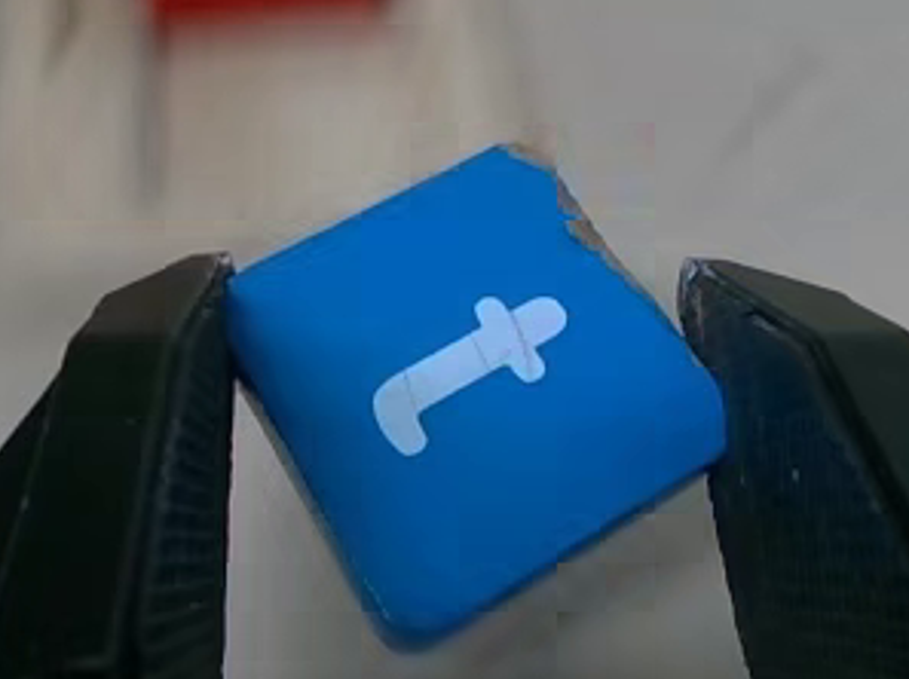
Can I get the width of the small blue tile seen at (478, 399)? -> 31 mm
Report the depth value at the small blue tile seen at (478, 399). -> 94 mm
